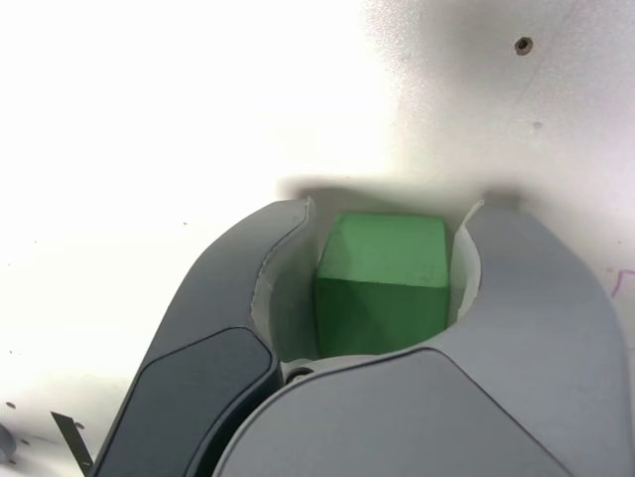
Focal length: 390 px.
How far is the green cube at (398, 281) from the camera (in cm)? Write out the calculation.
Actual span ≈ 3.8 cm
Opposite edges: (315, 285), (448, 280)
Span in the image = √((448 - 315)² + (285 - 280)²) = 133 px
Depth = focal length × actual span / span in the image = 390 × 3.8 / 133 = 11.1 cm
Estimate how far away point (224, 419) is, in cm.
6.0
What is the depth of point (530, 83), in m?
0.110
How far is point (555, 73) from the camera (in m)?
0.107
